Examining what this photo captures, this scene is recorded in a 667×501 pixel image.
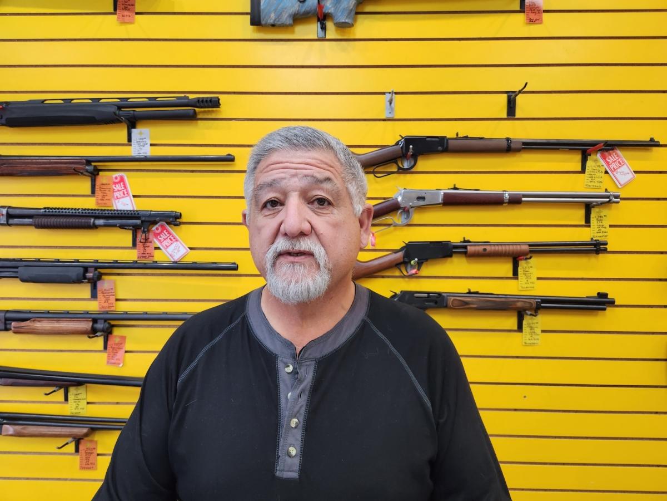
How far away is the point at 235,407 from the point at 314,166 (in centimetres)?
78

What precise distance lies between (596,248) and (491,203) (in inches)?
27.8

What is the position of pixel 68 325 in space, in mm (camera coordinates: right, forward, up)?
(-1614, 2281, -454)

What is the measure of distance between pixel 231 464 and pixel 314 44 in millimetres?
2267

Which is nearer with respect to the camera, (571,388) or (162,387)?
(162,387)

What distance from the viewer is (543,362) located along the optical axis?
236cm

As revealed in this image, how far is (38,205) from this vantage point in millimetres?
2418

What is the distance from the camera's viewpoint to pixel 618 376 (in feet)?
7.73

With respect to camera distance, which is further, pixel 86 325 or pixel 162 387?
pixel 86 325

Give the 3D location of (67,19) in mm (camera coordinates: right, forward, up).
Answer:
(-1687, 2381, 1465)

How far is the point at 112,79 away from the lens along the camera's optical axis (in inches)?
93.9

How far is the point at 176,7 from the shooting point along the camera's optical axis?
235 centimetres

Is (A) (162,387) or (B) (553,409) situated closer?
(A) (162,387)

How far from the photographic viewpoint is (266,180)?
3.92 feet

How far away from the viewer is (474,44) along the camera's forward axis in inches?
91.4

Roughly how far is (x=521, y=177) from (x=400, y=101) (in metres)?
0.90

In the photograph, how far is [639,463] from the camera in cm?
236

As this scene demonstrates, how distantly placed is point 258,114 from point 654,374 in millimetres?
2970

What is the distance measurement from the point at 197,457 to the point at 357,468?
48 centimetres

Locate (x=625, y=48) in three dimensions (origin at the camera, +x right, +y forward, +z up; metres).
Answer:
(1.80, 2.32, 1.25)

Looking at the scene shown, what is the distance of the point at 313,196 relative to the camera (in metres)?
1.19
